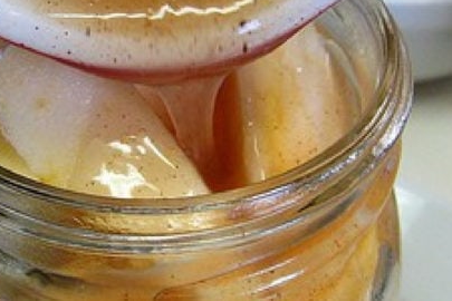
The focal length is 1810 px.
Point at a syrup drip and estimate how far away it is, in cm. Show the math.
Pixel: (194, 117)
Edges: (186, 79), (205, 173)
Size in pixels = √((205 - 186)² + (173 - 79)²) = 96 px
Actual size ≈ 1.5 cm
Depth = focal length · actual size / size in pixels = 1810 · 1.5 / 96 = 28.3 cm
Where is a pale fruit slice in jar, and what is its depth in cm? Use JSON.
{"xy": [85, 129], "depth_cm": 28.3}
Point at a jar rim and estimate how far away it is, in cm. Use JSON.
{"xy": [238, 198], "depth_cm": 26.1}
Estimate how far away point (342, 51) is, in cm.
30.6
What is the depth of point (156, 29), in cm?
26.1
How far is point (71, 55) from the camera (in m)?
0.260
